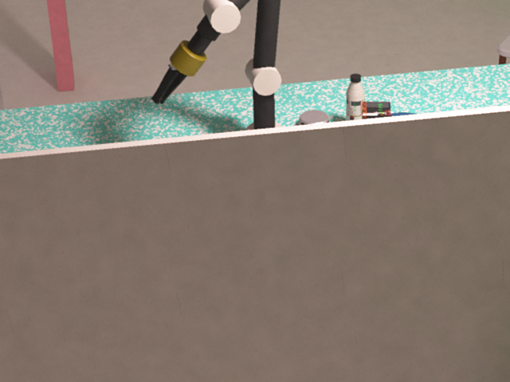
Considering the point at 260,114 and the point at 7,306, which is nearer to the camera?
the point at 7,306

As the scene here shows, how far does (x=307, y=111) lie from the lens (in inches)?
136.52

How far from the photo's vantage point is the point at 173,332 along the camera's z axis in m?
2.723

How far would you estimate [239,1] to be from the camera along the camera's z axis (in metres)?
3.110

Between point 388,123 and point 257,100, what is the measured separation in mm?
852

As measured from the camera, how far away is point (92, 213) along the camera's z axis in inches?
99.71

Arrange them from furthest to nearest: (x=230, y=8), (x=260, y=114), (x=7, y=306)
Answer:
1. (x=260, y=114)
2. (x=230, y=8)
3. (x=7, y=306)

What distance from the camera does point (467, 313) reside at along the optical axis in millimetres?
2812

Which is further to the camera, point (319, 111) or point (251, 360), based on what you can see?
point (319, 111)

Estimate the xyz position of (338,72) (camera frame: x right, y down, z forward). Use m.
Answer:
(0.385, -0.550, 5.738)

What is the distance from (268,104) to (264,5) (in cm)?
28.6

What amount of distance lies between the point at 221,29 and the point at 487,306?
0.951 metres

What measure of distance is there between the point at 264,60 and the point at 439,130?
2.700 feet

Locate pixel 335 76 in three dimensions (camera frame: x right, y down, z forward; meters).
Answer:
(0.367, -0.525, 5.698)

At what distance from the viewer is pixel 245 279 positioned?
2.675 m

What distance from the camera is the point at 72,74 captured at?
5611 millimetres

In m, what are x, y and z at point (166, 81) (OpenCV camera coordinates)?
(-0.227, -0.283, 3.207)

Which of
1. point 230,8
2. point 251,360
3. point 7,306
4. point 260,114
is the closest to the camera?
point 7,306

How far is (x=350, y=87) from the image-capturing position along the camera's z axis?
337.6cm

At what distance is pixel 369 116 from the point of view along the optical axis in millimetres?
3147

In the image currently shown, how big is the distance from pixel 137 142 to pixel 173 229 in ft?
0.709

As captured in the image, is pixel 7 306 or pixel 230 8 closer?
pixel 7 306

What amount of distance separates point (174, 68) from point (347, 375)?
2.964 ft
